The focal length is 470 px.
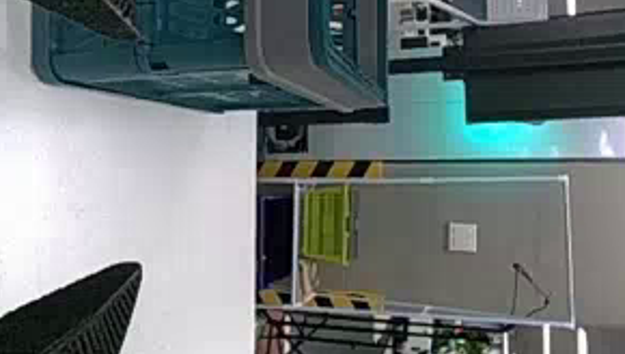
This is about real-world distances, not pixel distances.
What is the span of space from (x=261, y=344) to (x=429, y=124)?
1500 mm

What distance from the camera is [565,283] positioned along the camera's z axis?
204.3 centimetres

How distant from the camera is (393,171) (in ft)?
7.633

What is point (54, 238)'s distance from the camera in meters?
0.398

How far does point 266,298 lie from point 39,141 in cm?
184.1

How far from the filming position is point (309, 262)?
7.009 feet

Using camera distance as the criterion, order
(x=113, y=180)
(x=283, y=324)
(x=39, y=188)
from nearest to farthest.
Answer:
1. (x=39, y=188)
2. (x=113, y=180)
3. (x=283, y=324)

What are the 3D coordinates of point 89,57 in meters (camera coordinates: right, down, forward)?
(-0.172, -0.093, 0.360)

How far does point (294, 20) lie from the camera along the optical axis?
0.304 metres

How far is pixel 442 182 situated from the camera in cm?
211.4

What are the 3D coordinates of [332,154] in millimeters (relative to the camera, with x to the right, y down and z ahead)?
(109, -120, 2444)

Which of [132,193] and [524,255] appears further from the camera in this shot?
[524,255]

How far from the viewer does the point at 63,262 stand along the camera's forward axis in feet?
1.337

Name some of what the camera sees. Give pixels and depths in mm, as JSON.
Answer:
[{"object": "white table", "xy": [87, 206], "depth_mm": 432}]

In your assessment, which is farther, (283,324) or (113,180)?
(283,324)

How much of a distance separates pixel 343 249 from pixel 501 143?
924mm

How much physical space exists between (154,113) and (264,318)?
224.0cm

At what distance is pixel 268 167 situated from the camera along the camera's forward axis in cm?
247.7
